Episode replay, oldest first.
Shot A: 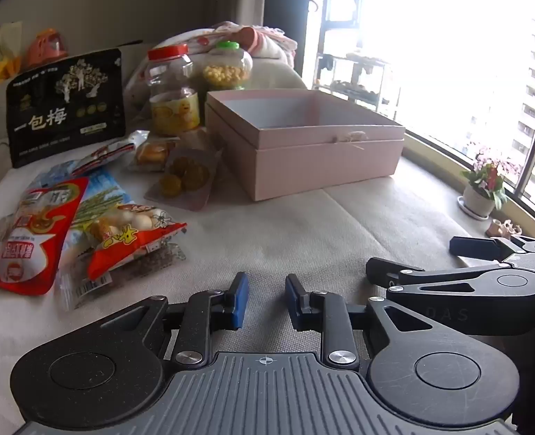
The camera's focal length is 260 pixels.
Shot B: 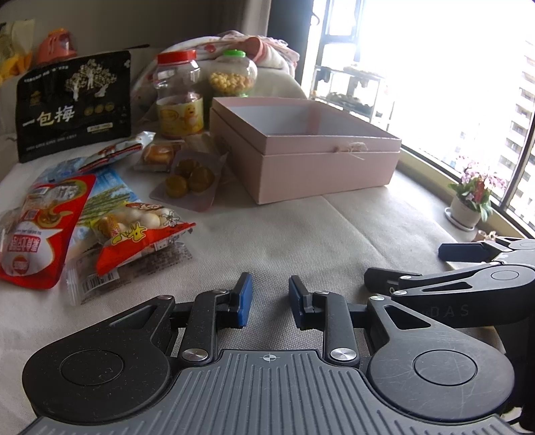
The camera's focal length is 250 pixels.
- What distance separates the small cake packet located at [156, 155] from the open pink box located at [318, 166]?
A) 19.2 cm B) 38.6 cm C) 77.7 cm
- A
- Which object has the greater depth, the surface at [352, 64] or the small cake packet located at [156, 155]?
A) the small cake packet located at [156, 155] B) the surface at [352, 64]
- B
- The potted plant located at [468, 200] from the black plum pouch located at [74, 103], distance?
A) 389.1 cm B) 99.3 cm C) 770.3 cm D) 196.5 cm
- D
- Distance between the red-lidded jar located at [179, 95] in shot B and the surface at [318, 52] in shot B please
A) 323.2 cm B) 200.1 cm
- A
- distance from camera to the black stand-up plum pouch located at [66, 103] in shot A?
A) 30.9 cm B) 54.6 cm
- A
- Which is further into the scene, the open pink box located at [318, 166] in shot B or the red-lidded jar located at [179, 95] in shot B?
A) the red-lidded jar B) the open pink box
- A
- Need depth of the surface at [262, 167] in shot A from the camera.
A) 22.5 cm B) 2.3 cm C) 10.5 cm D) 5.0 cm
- A
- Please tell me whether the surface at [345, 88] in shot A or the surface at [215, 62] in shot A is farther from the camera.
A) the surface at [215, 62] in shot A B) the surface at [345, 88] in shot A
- B
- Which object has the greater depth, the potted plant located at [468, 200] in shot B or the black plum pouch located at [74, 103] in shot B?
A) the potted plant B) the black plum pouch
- A
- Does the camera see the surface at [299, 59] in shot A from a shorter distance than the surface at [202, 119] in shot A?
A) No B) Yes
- A
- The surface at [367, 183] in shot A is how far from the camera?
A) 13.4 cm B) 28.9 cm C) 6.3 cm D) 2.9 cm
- B
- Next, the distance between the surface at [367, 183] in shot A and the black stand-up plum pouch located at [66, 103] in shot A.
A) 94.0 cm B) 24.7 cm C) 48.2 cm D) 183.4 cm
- C
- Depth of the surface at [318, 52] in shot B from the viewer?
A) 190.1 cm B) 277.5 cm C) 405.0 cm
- B
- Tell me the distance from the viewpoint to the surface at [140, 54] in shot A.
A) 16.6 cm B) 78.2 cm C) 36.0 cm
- B
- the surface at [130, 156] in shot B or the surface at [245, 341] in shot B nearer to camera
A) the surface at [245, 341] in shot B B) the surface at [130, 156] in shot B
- A
